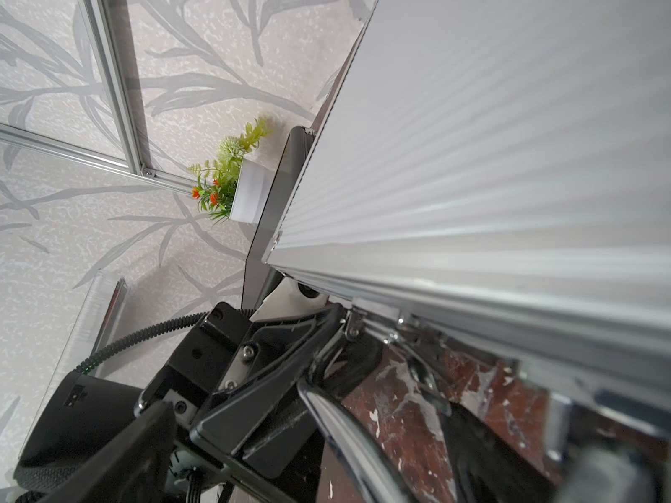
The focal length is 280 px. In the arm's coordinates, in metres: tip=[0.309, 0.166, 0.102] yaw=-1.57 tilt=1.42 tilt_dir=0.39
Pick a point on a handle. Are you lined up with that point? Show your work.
Handle: pixel (331, 419)
Where the gripper would land, going straight down: (327, 416)
Offset right in the image: about 0.002 m
Offset up in the image: about -0.001 m
Image right, in the arm's axes = (cos(yaw), sin(yaw)) = (cos(-1.57), sin(-1.57)) = (0.001, -1.000)
Image up, in the arm's axes = (-sin(yaw), cos(yaw)) = (1.000, 0.001)
Move = offset right * image right + offset up * image up = 0.002 * (0.001, -1.000) + (-0.001) * (1.000, 0.001) = (-0.001, -0.002) m
Goal = tip + move = (0.309, 0.166) + (-0.001, -0.002) = (0.308, 0.164) m
Length of the move = sqrt((-0.001)^2 + (-0.002)^2) = 0.002 m
Lined up (within 0.02 m)? 0.002 < 0.02, so yes
